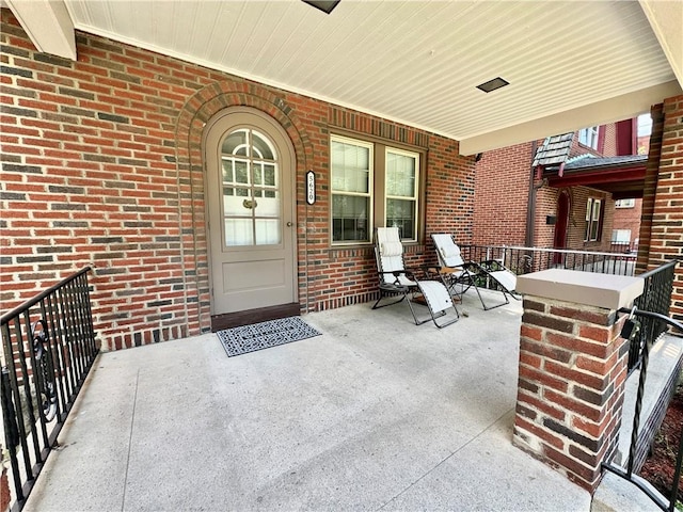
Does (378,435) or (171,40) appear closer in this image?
(378,435)

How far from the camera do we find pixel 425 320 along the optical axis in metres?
3.45

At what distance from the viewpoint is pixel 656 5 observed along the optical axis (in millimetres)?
1854

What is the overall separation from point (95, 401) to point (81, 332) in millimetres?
627

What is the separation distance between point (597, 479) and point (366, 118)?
398 centimetres

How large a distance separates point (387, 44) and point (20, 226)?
126 inches

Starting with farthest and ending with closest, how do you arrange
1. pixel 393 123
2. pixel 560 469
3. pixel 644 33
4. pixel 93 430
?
1. pixel 393 123
2. pixel 644 33
3. pixel 93 430
4. pixel 560 469

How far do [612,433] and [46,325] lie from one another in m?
2.97

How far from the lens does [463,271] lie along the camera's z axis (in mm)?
4340

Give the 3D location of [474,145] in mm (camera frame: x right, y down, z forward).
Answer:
(2238, -1860, 5035)

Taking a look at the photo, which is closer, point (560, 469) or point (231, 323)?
point (560, 469)

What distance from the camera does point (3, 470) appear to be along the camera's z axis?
1191 millimetres

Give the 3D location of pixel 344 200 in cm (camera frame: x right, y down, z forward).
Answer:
(4, -75, 402)

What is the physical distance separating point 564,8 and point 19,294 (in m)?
4.43

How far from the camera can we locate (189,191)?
2852 mm

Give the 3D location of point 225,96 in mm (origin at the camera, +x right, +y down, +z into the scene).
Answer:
(-1149, -1583, 2967)

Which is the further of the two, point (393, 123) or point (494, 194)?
point (494, 194)

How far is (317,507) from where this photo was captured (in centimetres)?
121

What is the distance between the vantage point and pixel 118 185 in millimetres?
2562

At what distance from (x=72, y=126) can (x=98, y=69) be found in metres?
0.52

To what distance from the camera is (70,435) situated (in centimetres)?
160

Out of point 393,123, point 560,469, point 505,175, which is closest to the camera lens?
point 560,469

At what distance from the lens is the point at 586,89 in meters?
3.32
